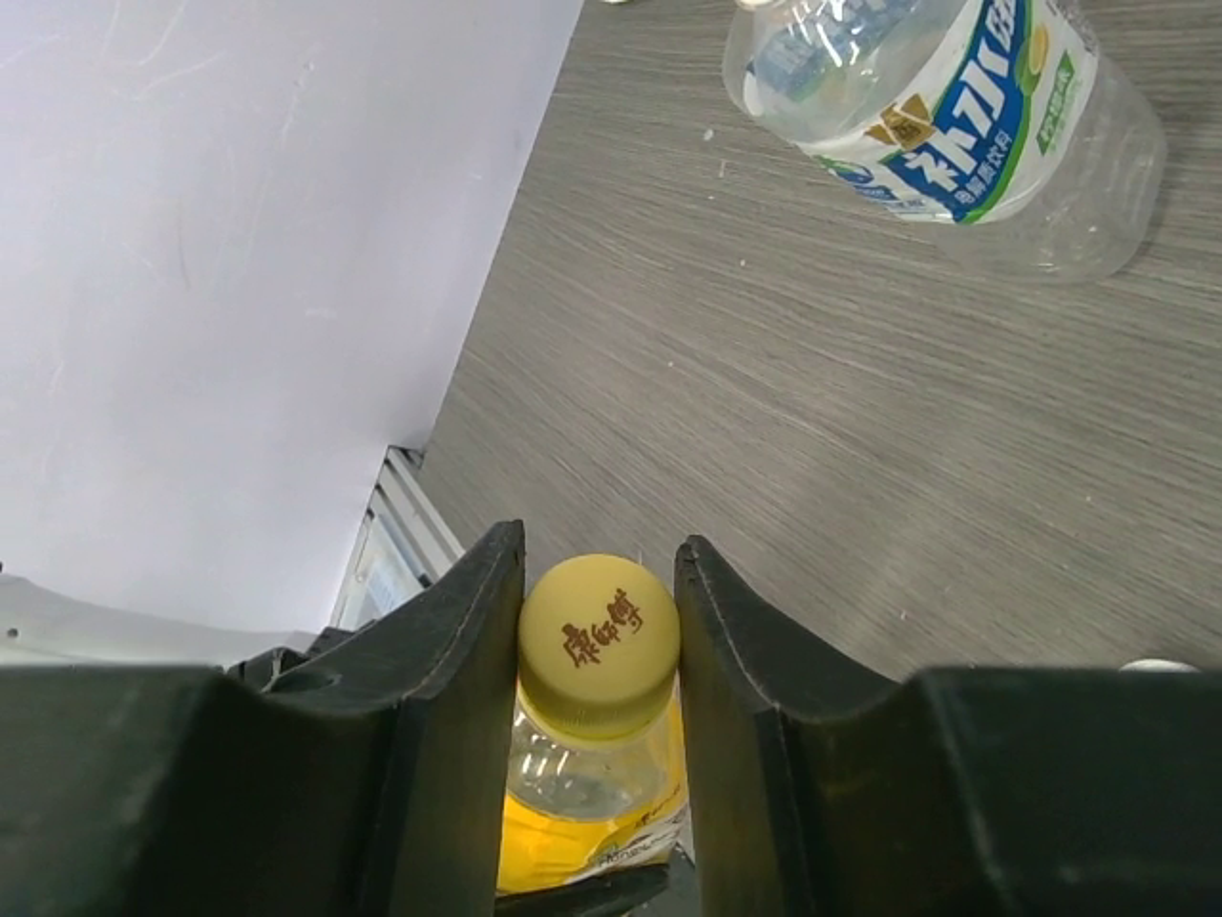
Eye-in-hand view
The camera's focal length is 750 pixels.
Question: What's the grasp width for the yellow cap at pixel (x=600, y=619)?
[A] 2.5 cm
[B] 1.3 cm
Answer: [A]

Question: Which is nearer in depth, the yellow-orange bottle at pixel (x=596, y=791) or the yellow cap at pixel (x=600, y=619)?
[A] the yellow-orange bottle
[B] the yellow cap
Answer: [B]

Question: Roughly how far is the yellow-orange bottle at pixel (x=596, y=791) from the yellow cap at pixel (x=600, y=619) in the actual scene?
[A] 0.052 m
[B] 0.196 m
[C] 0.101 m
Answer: [A]

